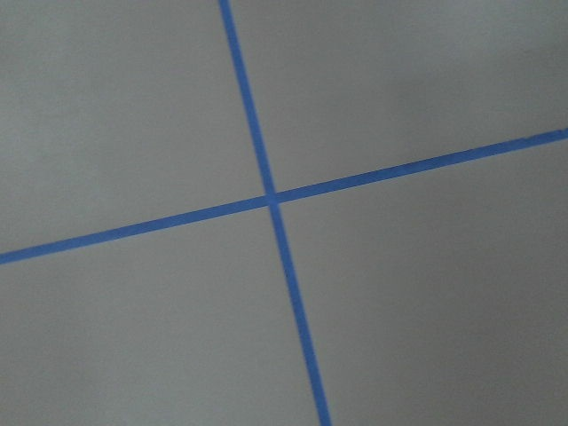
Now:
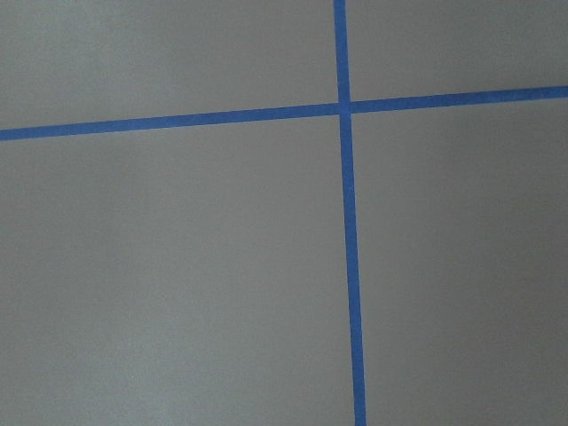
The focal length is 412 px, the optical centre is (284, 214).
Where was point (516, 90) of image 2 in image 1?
[425, 160]
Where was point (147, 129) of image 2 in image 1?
[86, 246]
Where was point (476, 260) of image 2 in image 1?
[422, 324]
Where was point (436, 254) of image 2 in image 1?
[383, 325]
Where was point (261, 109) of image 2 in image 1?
[194, 211]
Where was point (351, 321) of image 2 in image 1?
[313, 408]
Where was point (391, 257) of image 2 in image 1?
[341, 335]
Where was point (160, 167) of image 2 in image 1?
[102, 281]
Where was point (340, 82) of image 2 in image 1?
[264, 176]
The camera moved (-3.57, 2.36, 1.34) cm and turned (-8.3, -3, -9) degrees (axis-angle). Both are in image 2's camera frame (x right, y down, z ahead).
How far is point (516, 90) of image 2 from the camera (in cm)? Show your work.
Match in image 1: (425, 160)
Lens distortion: small
With the camera's turn undone = (425, 160) rotated by (8.3, 3, 9) degrees = (466, 122)
Parallax in x = 466 − 516 = -50 px
Pixels from centre = 466 − 284 = 182 px
Depth = (focal length × move right − pixels from centre × move ahead) ÷ parallax = (412 × (-3.57) − 182 × 1.34) ÷ (-50) = (-1470.84 − 243.88) ÷ (-50) = -1714.72 ÷ (-50) = 34.3 cm
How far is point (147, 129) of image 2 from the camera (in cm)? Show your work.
Match in image 1: (86, 246)
Lens distortion: small
With the camera's turn undone = (86, 246) rotated by (8.3, 3, 9) degrees = (113, 157)
Parallax in x = 113 − 147 = -34 px
Pixels from centre = 113 − 284 = -171 px
Depth = (focal length × move right − pixels from centre × move ahead) ÷ parallax = (412 × (-3.57) − (-171) × 1.34) ÷ (-34) = (-1470.84 − (-229.14)) ÷ (-34) = -1241.7 ÷ (-34) = 36.5 cm
